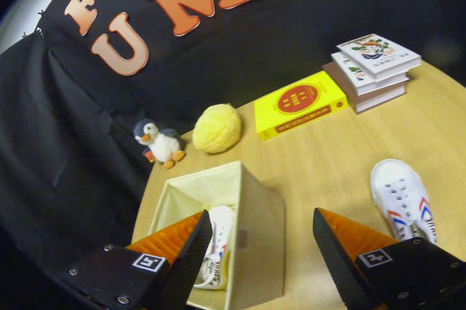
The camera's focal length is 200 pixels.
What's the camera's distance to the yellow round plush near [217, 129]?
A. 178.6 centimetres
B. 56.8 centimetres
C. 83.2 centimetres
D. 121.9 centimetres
B.
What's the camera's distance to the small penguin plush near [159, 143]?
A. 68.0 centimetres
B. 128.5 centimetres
A.
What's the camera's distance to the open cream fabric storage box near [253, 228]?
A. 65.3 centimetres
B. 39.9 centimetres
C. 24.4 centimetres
C.
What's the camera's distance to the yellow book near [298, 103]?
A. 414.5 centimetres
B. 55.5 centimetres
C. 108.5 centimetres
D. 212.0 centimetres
B.
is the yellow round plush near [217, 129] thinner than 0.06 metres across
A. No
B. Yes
A.
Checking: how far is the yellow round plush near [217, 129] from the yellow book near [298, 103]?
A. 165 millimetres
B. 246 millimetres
B.
